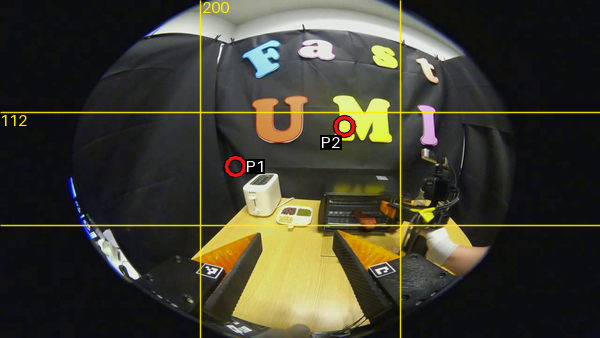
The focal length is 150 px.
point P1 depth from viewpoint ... 86.4 cm.
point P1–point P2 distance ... 68.7 cm.
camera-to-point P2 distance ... 74.0 cm.
